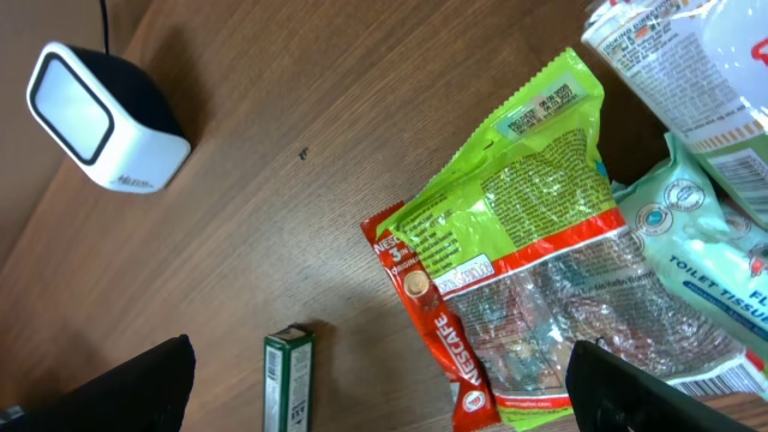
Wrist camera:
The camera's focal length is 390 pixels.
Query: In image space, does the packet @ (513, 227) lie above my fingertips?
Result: Yes.
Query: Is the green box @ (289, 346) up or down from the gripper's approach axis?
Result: Down.
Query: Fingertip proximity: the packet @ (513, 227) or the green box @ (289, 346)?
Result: The packet.
